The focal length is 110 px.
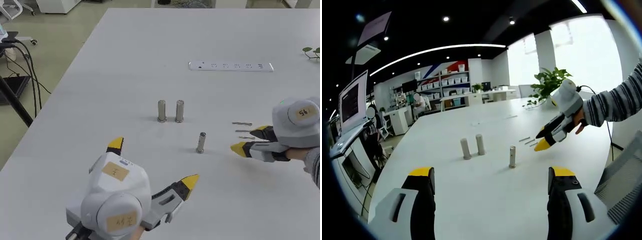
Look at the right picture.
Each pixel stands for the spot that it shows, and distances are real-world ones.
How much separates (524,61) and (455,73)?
3.273m

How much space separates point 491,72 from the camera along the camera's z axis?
5521 mm

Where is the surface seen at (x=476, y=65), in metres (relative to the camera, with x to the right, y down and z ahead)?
(-0.653, -3.037, 5.002)

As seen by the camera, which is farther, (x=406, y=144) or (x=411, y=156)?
(x=406, y=144)

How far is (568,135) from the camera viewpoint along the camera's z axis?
355mm

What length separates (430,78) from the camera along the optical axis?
442.7cm

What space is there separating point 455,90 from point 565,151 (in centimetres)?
515.1

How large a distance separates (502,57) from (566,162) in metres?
5.257

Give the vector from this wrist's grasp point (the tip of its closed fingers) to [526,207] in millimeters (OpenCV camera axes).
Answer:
(67, 100, 25)

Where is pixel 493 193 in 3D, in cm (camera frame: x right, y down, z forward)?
(1.0, 14.8, 18.5)

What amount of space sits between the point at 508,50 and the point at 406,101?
15.731 ft

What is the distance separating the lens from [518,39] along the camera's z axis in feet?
9.966

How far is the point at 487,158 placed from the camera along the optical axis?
0.303 meters

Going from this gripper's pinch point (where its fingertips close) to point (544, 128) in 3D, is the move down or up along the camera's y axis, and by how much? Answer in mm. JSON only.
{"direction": "up", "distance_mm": 42}

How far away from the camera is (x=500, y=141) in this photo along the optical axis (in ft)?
1.295

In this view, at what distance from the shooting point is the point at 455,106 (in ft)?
15.255

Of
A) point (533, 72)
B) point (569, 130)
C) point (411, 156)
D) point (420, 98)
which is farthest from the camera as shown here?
point (420, 98)

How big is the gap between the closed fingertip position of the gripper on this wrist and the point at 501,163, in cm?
17.4

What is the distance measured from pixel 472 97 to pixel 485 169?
9.250 ft

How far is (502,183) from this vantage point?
0.209m

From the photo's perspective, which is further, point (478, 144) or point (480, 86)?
point (480, 86)

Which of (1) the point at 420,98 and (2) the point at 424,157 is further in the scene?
(1) the point at 420,98

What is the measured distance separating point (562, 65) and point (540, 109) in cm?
223.8

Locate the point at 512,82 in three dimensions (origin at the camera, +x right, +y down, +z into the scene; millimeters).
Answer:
(1002, -1708, 4182)

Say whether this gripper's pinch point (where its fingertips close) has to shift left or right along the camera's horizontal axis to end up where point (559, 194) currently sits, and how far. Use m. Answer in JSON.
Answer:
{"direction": "right", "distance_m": 0.051}

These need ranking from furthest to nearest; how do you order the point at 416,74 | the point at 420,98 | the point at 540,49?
the point at 416,74 → the point at 420,98 → the point at 540,49

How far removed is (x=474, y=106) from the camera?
1.107m
